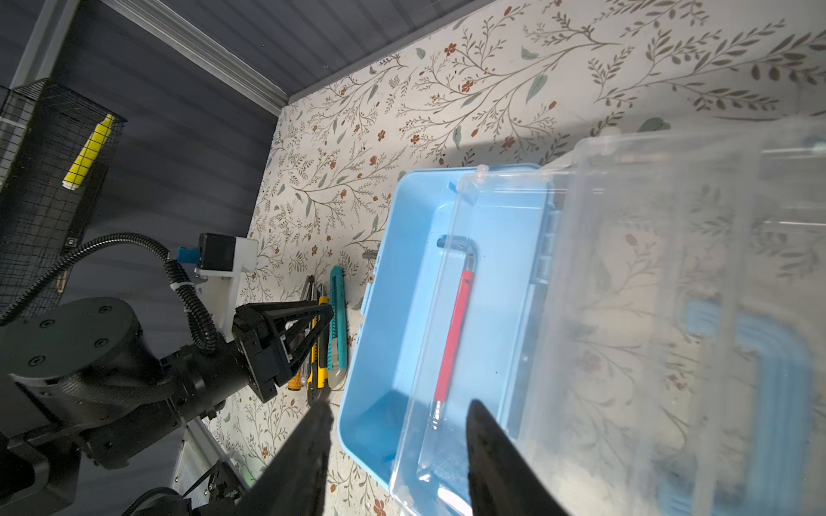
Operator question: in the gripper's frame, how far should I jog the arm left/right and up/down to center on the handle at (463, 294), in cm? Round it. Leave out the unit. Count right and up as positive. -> (7, -9)
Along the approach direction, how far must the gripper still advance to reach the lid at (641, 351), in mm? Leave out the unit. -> 96
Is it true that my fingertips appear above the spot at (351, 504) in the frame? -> yes
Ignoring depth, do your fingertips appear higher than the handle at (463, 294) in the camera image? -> no
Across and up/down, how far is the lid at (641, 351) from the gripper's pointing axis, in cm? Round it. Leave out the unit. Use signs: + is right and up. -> (18, -7)
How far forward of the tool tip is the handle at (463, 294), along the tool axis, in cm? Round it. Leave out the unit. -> 20
